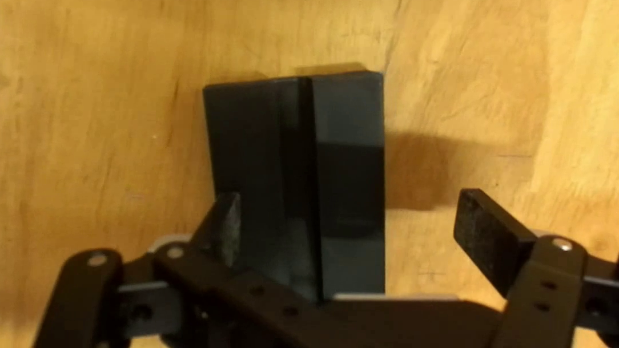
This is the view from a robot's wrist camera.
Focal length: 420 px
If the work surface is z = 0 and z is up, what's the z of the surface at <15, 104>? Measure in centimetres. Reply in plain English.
It's 0.0 cm up.

